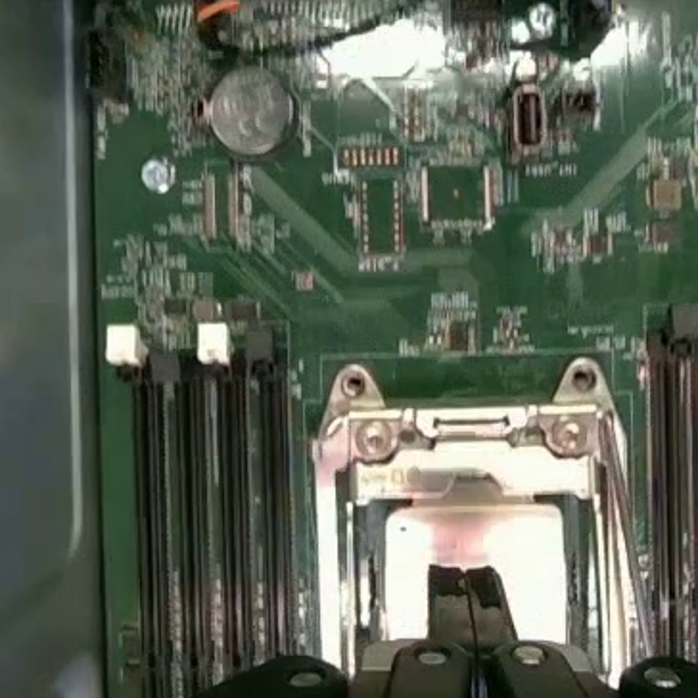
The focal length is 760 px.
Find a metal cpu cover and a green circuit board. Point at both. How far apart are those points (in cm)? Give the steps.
Metal cpu cover: pixel (512, 488), depth: about 17.8 cm
Green circuit board: pixel (480, 190), depth: about 18.5 cm
Difference across the image: about 7.1 cm
Depth difference = 18.5 - 17.8 = 0.7 cm
Straight-line distance = sqrt(difference across the image^2 + depth difference^2) = sqrt(7.1^2 + 0.7^2) = 7.1 cm
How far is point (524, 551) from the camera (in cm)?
17.7
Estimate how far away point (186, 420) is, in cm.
18.2
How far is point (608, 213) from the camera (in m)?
0.185
